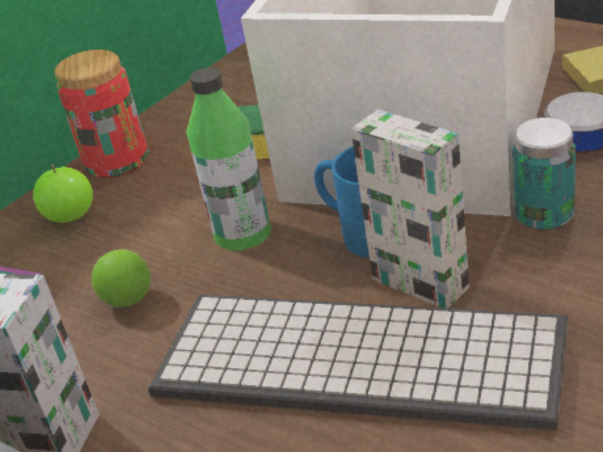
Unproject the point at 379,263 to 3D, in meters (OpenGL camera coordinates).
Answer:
(0.076, -0.037, -0.973)

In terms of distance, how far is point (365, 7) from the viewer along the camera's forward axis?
4.445ft

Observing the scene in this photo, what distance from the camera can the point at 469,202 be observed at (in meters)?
1.051

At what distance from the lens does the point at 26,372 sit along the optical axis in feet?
2.590

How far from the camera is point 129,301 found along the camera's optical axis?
1000 mm

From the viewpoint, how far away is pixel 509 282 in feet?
3.148

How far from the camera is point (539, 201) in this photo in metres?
0.992

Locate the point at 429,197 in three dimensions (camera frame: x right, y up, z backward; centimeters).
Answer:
(11.1, 2.5, -87.3)

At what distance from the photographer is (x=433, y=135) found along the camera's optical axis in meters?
0.865

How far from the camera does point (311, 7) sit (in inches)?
45.64

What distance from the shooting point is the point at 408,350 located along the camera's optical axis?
2.892 feet

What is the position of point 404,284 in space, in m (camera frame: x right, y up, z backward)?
(0.099, -0.057, -0.964)
